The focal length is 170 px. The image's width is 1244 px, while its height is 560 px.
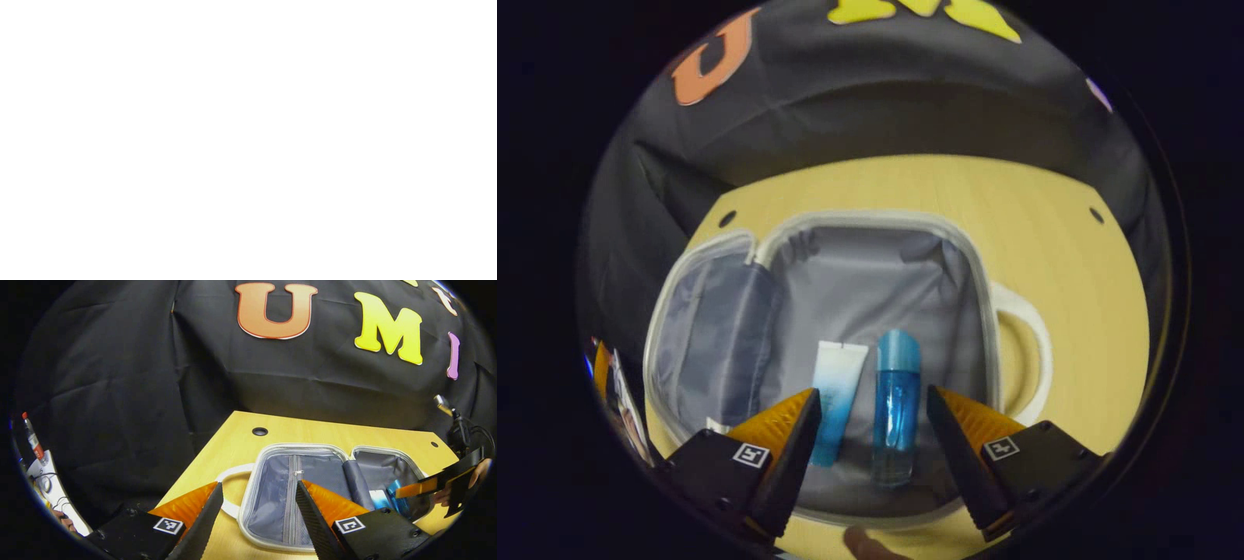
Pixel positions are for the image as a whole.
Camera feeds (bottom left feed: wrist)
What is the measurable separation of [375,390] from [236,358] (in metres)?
0.573

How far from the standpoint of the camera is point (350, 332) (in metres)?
0.431

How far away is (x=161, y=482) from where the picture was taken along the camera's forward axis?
0.728 meters

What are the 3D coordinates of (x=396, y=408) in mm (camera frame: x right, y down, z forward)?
(629, -53, 493)

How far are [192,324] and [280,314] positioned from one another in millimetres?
351

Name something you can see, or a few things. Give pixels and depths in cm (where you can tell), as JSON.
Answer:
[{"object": "white-and-blue tube", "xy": [377, 496]}, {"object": "white handle", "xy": [239, 472], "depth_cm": 33.8}, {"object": "suitcase", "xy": [290, 501], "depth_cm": 25.4}, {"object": "wooden table", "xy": [221, 449], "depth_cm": 46.3}]

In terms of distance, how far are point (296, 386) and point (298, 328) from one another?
254 mm

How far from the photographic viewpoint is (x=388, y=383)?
1.503 ft

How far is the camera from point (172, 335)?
1.837 feet

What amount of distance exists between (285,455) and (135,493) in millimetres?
838

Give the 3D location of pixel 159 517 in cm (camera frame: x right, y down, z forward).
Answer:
(-5.3, 6.4, 7.0)

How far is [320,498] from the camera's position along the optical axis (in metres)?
0.106

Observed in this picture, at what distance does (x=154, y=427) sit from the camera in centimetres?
64.2

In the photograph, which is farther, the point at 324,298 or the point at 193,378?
the point at 193,378

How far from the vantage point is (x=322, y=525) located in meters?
0.071

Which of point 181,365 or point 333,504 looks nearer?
point 333,504

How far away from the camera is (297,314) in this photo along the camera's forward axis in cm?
46.2

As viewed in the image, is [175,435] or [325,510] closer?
[325,510]
